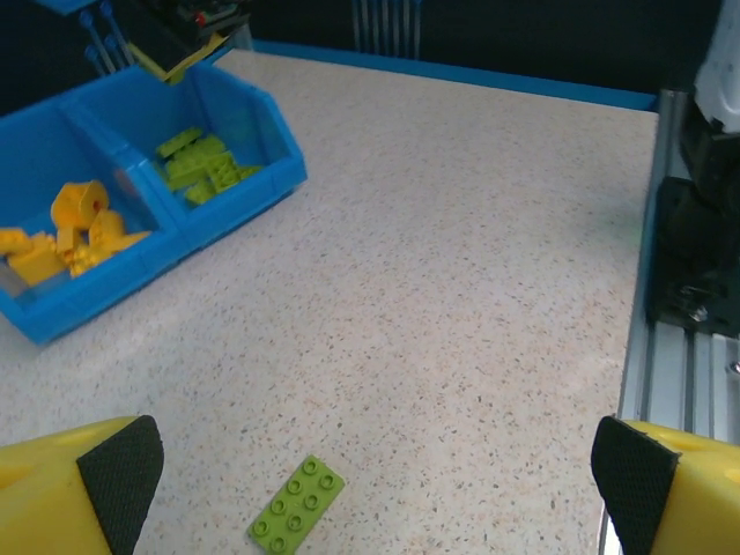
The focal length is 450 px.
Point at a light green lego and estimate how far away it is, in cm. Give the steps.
Location: (189, 135)
Edges: (158, 154), (199, 129)
Span in the image = √((199 - 158)² + (154 - 129)²) = 48 px
Actual span ≈ 6.3 cm
Distance = focal length × actual span / span in the image = 450 × 6.3 / 48 = 59.1 cm
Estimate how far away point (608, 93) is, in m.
0.65
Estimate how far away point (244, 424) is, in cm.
35.1
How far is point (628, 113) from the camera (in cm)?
58.9
